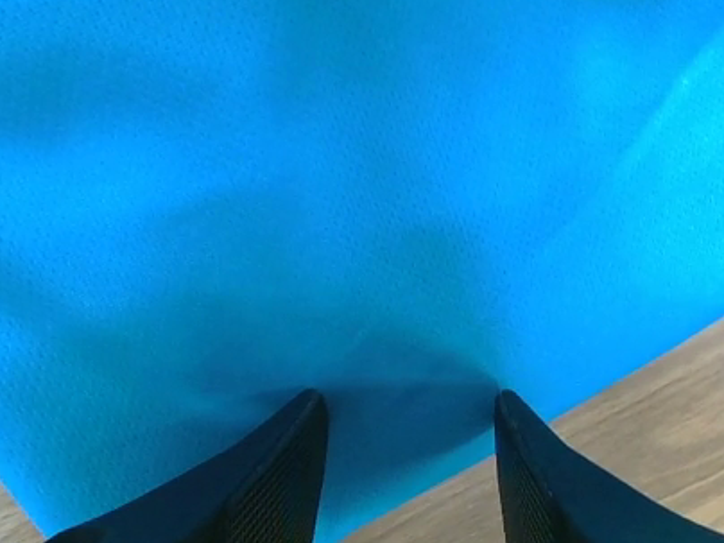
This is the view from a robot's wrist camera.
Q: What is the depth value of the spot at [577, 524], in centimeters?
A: 7.4 centimeters
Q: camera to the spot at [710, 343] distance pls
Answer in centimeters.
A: 19.0 centimeters
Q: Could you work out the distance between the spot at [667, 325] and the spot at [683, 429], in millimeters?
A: 45 millimeters
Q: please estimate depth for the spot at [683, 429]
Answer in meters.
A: 0.193 meters
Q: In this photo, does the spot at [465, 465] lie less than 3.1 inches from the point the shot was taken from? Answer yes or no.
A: no
